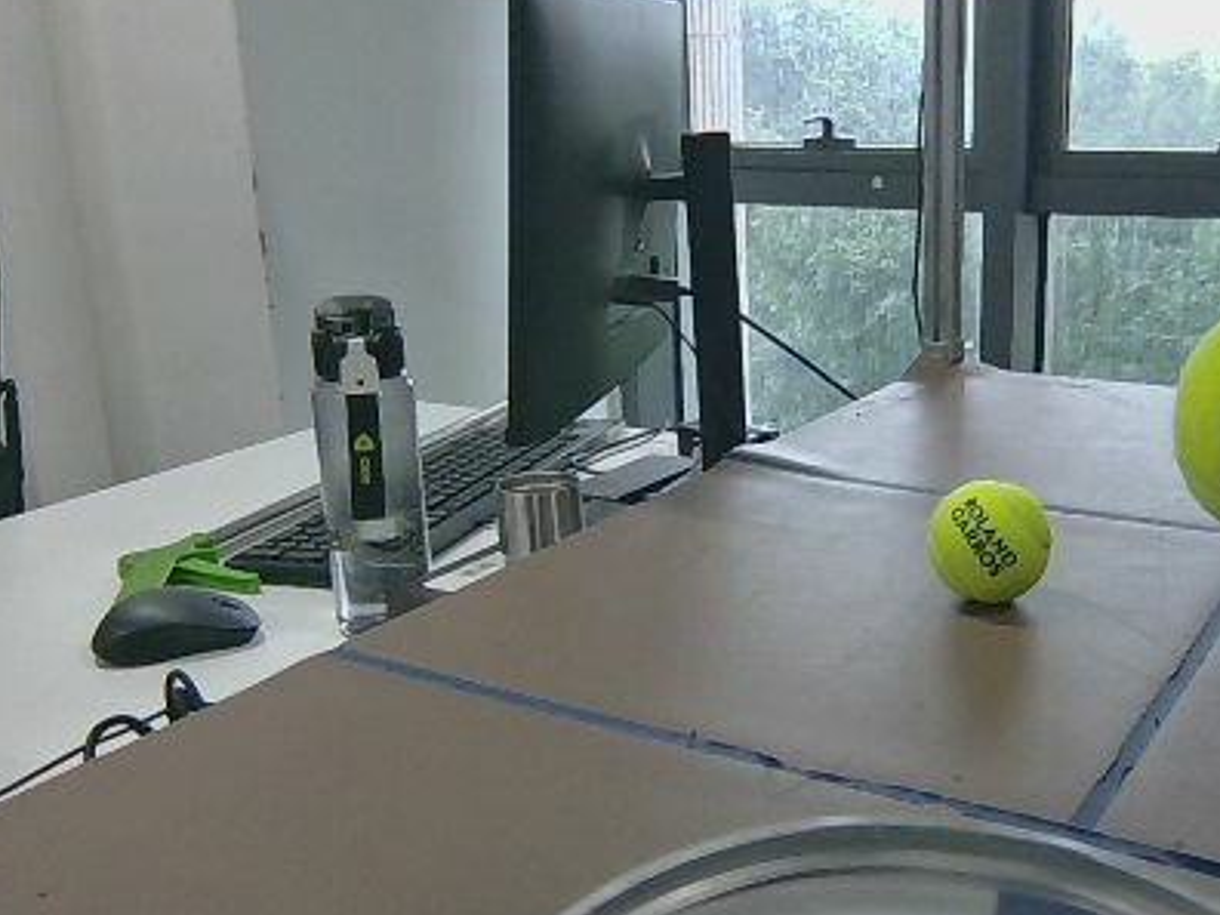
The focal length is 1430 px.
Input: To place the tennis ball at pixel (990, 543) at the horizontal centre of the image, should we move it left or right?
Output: left
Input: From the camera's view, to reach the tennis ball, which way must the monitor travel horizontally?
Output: right
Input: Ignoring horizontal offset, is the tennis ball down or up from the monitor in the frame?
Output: down
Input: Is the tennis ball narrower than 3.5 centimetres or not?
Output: nope
